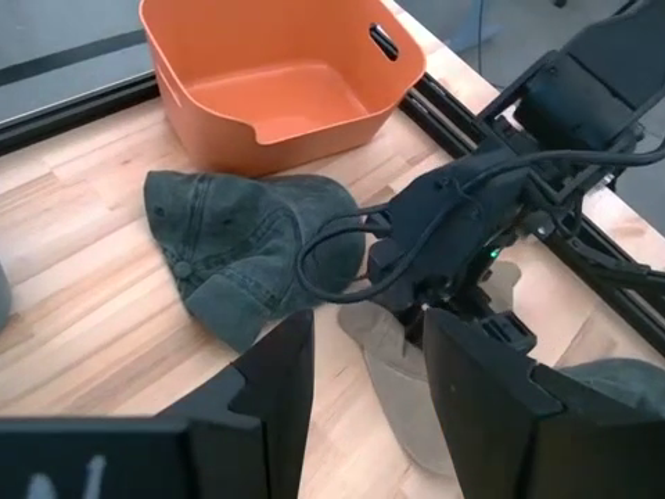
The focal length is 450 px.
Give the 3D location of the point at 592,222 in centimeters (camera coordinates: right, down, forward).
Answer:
(34.4, -3.6, 59.2)

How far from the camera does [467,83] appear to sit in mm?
695

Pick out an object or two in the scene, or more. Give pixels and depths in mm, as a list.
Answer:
- beige hat [389, 409]: 411 mm

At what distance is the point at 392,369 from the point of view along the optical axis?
413 millimetres

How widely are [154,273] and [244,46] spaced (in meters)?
0.297

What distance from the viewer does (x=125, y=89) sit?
1.619 feet

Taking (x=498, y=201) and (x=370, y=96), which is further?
(x=370, y=96)

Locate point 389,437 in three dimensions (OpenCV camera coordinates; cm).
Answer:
(5.2, 17.0, 40.4)

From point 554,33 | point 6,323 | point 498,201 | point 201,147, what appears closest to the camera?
point 498,201

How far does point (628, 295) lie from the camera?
1.802 feet

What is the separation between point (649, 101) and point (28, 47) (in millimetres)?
1961

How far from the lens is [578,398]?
0.062 metres

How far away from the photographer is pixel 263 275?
0.393 metres

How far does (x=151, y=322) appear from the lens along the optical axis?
39.6 cm

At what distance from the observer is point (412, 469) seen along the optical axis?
0.396m

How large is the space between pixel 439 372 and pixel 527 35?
2.957 meters

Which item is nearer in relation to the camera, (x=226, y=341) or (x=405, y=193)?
(x=405, y=193)

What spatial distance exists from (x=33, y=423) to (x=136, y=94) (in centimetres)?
53.3
